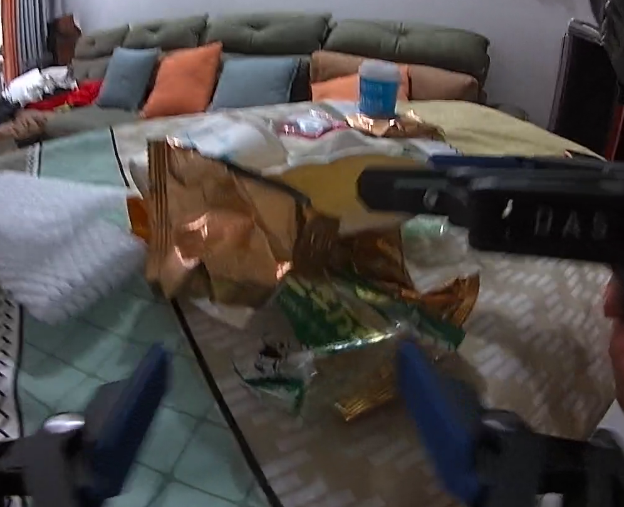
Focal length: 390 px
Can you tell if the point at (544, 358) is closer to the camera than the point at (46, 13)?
Yes.
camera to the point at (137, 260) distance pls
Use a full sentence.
Looking through the camera, the point at (137, 260) is about 0.183 m away.
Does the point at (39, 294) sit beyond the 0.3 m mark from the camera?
No.
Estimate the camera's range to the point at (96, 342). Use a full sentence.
The scene depth at the point at (96, 342) is 0.142 m.
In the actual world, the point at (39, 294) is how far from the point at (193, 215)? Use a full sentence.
The direct distance between the point at (39, 294) and the point at (193, 215) works out to 0.085 m.
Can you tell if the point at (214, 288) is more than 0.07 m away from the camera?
Yes.
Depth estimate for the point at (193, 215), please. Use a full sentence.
The camera is separated from the point at (193, 215) by 0.156 m.
